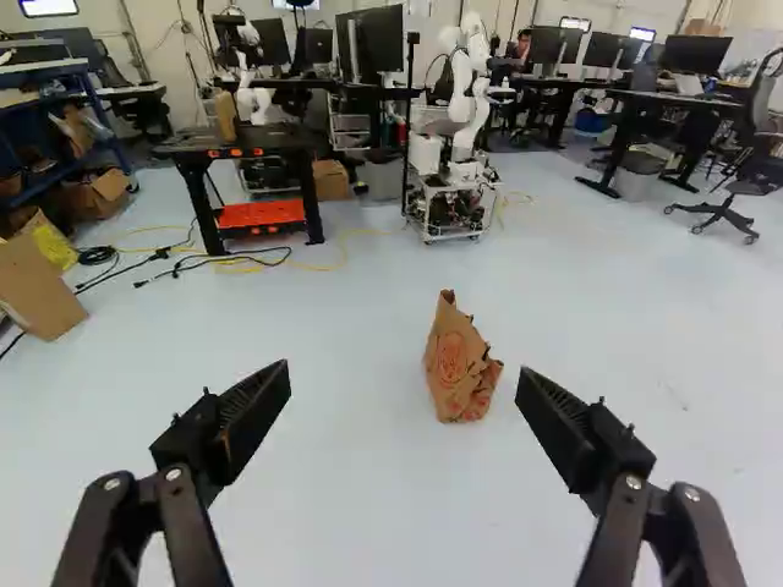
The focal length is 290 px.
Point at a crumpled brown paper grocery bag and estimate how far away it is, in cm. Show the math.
Pixel: (461, 362)
Edges: (463, 312), (463, 422)
Size in pixels = 422 − 312 = 110 px
True size ≈ 40.1 cm
Depth = focal length × true size ÷ size in pixels = 290 × 40.1 ÷ 110 = 105.7 cm
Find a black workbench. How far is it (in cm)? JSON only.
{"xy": [244, 148], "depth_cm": 149.5}
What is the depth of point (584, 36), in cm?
427.7
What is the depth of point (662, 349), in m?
1.373
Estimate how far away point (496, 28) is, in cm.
441.6
